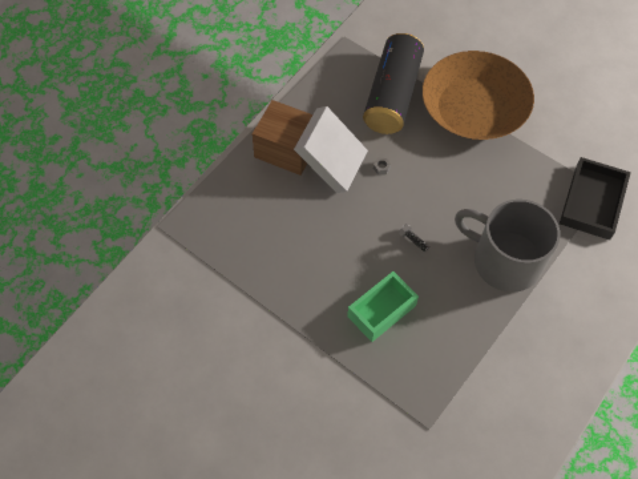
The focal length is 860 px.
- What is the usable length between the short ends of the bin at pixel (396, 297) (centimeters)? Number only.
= 6.1
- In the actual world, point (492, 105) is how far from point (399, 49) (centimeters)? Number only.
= 14.5
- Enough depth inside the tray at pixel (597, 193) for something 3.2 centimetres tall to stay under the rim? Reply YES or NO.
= NO
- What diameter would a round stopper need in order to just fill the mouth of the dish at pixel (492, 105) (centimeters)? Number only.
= 14.1
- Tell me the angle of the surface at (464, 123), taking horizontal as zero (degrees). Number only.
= 0
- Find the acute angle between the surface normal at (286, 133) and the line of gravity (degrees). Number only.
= 0
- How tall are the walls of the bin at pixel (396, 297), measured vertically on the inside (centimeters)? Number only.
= 2.3
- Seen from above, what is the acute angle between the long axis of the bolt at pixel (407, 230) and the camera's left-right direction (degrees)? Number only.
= 46
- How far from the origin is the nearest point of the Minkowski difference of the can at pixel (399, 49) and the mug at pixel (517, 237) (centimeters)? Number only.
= 15.0
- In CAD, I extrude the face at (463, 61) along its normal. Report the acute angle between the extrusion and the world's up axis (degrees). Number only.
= 51
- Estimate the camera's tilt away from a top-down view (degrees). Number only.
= 28
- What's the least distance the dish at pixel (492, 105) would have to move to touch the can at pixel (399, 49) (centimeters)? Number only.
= 1.1
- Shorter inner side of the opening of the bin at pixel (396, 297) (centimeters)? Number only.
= 3.3
